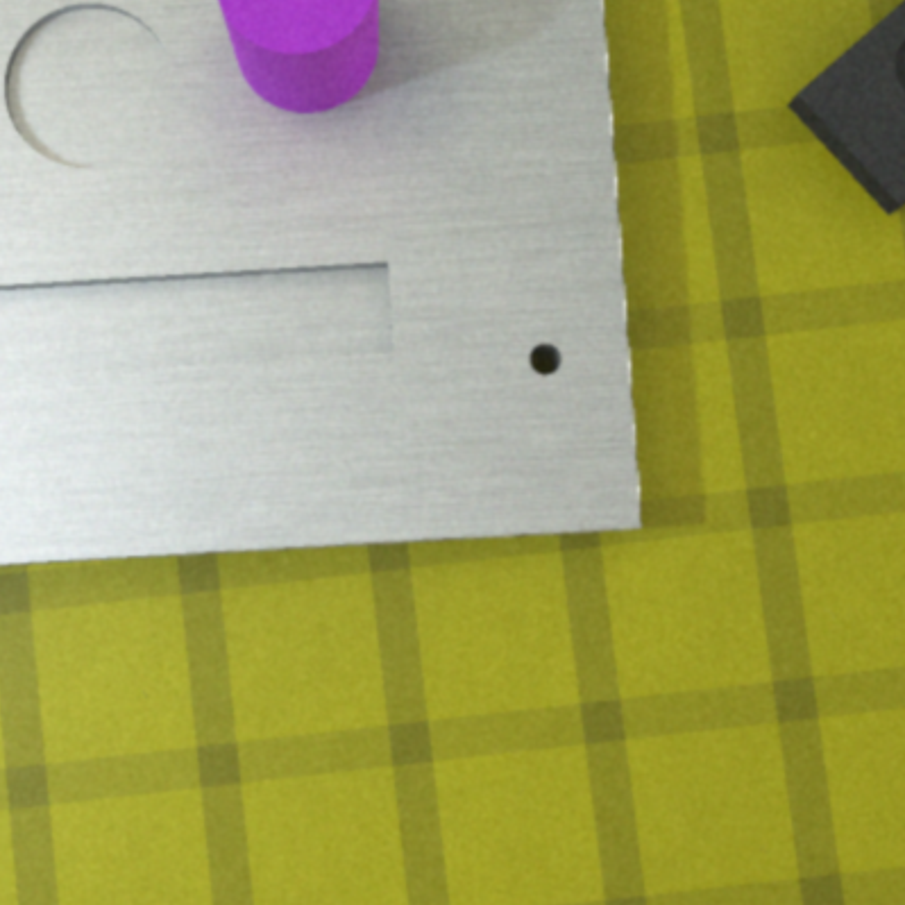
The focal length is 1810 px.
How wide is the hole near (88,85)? 5 centimetres
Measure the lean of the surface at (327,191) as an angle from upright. 90 deg
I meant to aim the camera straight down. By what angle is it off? 4 deg
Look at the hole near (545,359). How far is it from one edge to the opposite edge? 1 centimetre
